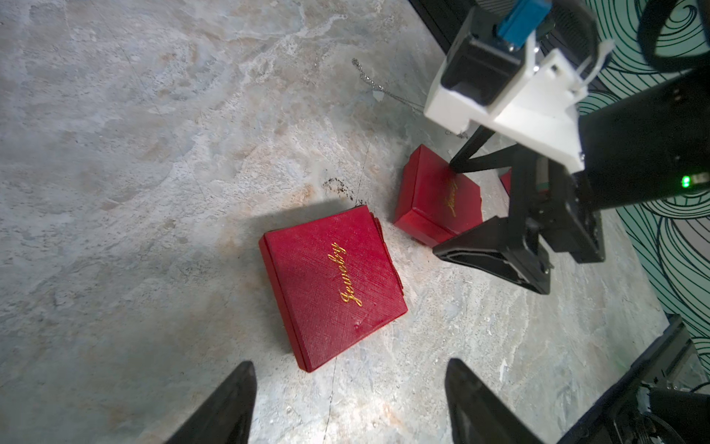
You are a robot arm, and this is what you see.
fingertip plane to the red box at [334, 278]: 0.075 m
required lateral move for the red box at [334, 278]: left
